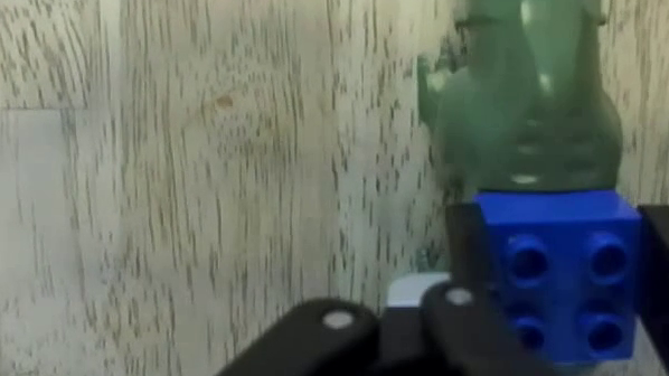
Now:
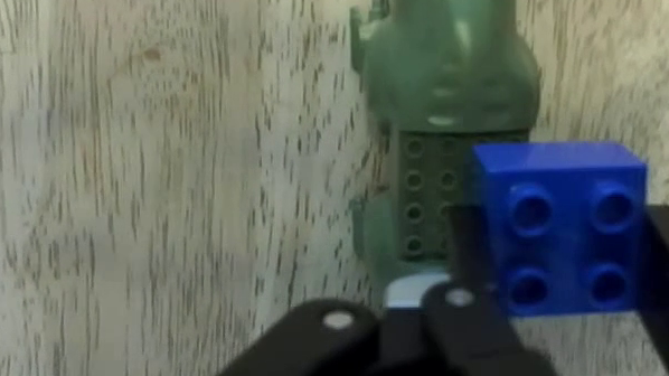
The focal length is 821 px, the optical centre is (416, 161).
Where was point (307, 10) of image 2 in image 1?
[380, 46]
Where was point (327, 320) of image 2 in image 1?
on the gripper
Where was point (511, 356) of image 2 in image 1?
on the gripper
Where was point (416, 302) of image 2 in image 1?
on the gripper
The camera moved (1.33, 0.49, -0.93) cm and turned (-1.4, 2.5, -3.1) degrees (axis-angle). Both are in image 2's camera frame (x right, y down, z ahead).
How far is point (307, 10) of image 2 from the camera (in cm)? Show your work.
In image 1: (380, 46)
Lens distortion: small
With the camera's turn undone = (380, 46) rotated by (1.4, -2.5, 3.1) degrees = (351, 22)
Shift in x = 351 - 307 = 44 px
Pixels from centre = 351 - 416 = -65 px
Depth = (focal length · move right - pixels from centre · move ahead) / shift = (821 · 1.33 - (-65) · (-0.93)) / 44 = (1091.93 - 60.45) / 44 = 1031.48 / 44 = 23.4 cm
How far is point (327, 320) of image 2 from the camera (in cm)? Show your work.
In image 1: it moves with the camera, so can't triangulate
Depth ≈ 11.7 cm
